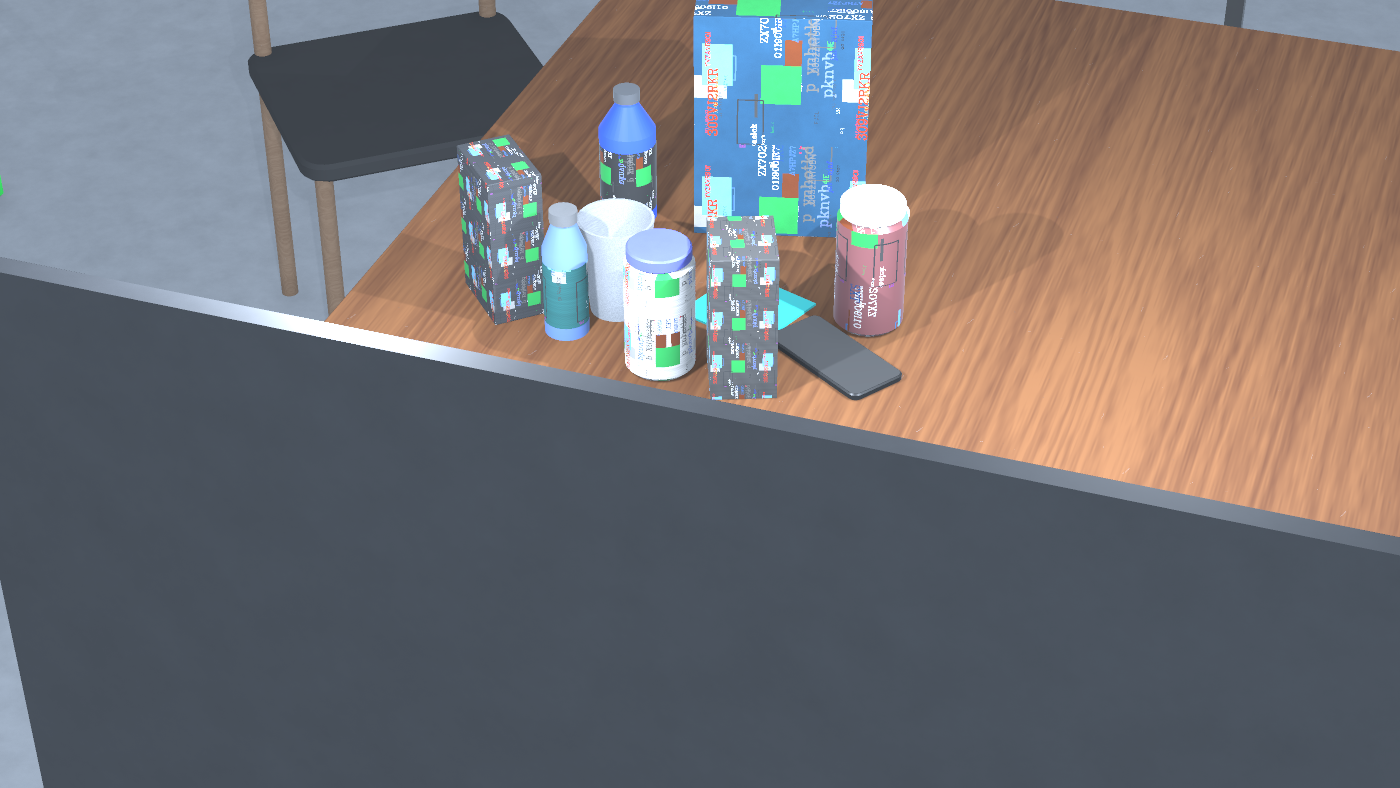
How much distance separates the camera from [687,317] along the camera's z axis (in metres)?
2.544

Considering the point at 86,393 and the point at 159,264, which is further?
the point at 159,264

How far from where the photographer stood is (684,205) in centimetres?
287.3

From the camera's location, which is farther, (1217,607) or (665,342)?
(665,342)

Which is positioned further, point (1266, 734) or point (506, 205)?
point (506, 205)

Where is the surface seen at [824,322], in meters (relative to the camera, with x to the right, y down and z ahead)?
(0.133, -0.077, 2.656)

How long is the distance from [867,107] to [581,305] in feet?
1.279

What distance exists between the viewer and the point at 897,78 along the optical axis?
10.264 ft

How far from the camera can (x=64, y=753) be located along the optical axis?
7.446ft

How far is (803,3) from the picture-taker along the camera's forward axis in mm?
2691

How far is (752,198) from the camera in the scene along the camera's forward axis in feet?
9.156

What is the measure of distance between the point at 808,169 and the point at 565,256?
336 millimetres

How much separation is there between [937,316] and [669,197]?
38.6cm

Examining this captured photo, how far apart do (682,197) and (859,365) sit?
0.405m

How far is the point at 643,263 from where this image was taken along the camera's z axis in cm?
249.8

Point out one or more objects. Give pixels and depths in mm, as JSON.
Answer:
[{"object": "jar", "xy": [870, 260], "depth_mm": 2587}, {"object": "box", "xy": [742, 307], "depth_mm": 2488}]

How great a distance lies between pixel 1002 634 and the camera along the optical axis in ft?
5.970

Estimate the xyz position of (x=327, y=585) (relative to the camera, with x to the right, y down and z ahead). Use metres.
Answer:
(-0.305, 0.157, 2.031)
